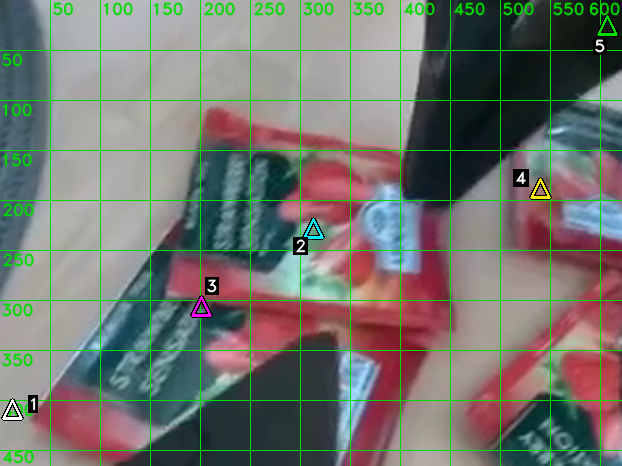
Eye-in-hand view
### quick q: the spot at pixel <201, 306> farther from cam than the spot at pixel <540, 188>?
Nope.

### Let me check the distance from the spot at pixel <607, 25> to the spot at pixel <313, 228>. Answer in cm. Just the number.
9.3

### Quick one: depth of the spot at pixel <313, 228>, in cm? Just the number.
20.3

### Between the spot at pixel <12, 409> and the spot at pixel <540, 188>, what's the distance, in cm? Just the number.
16.2

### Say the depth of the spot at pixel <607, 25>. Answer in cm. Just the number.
15.6

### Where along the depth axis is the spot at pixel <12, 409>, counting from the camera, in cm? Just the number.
16.9

